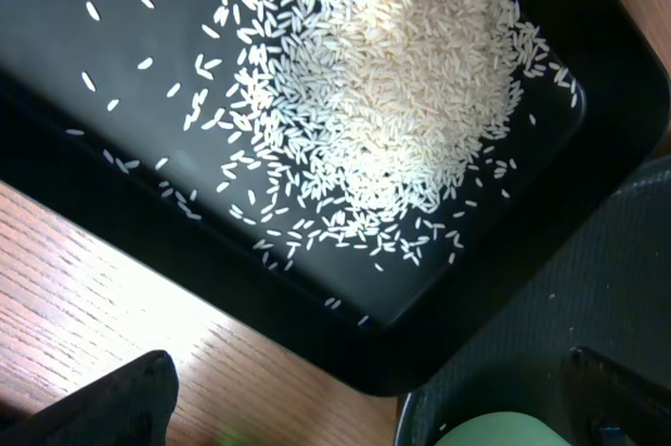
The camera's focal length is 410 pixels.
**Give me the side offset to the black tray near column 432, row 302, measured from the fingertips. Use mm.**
Right: 34 millimetres

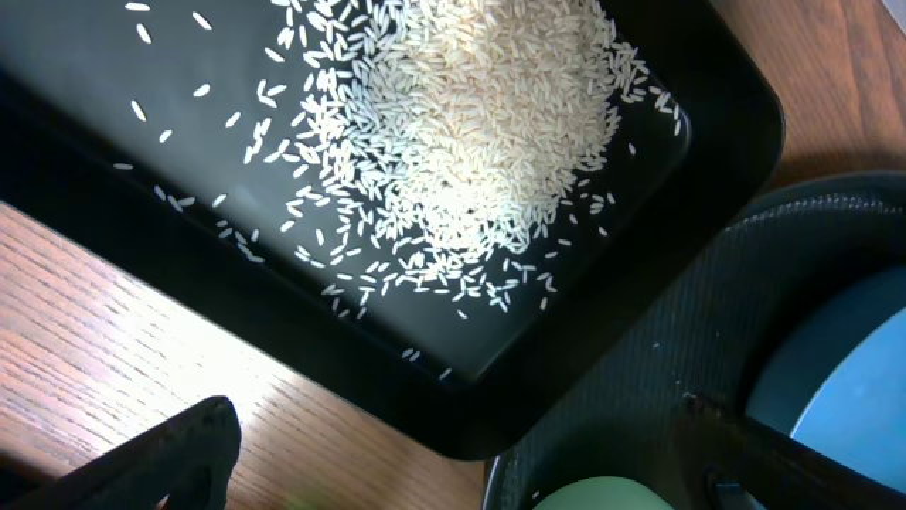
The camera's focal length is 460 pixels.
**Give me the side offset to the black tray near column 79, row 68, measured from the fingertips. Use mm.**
Left: 128 millimetres

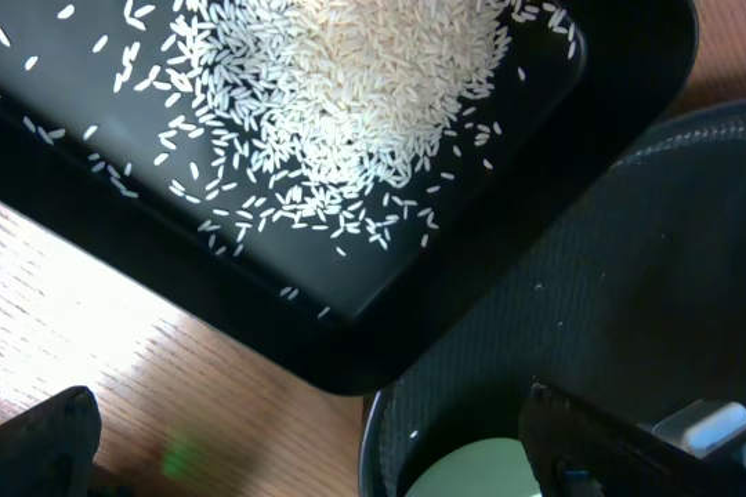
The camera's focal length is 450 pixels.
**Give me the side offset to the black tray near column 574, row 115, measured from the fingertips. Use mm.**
Right: 111 millimetres

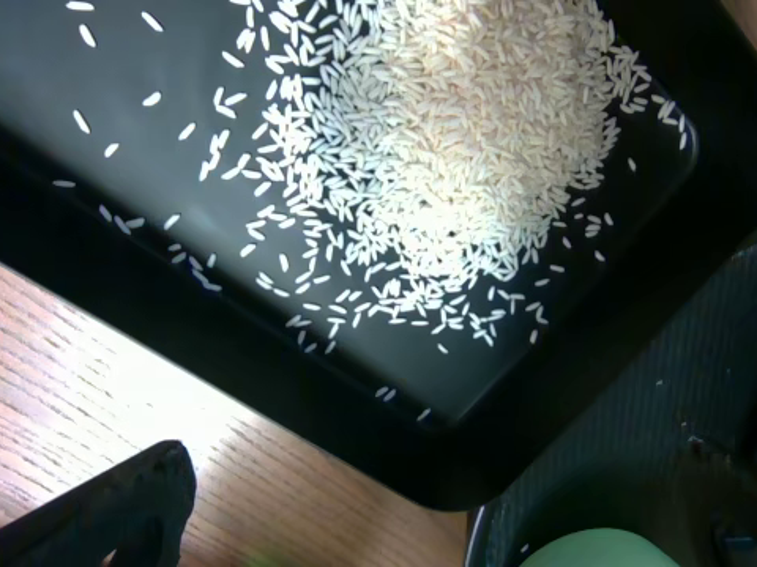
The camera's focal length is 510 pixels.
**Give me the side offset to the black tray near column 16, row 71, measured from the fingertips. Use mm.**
Left: 127 millimetres

